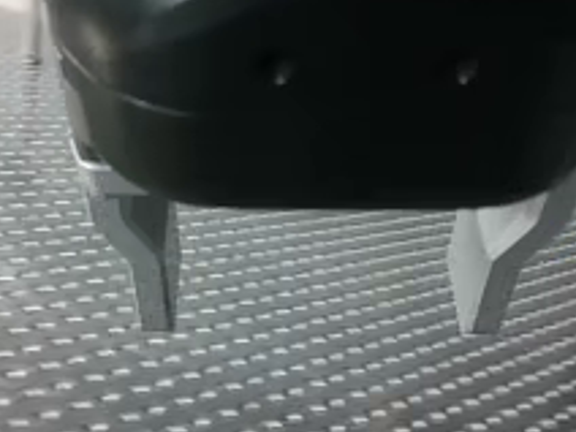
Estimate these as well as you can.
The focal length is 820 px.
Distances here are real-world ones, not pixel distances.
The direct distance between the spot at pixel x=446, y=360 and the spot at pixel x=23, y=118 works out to 35 cm.
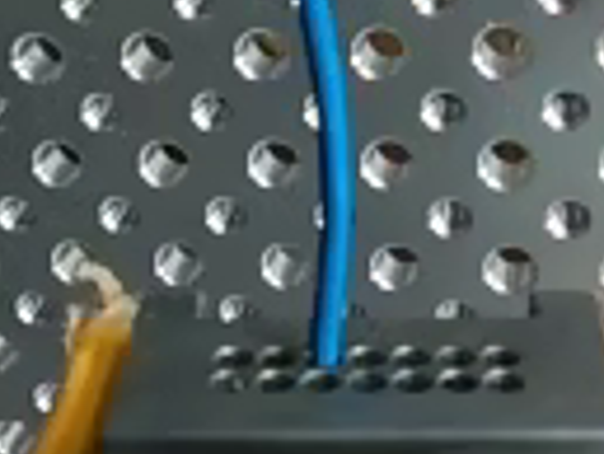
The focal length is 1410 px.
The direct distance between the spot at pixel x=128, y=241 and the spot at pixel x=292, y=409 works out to 16 cm.
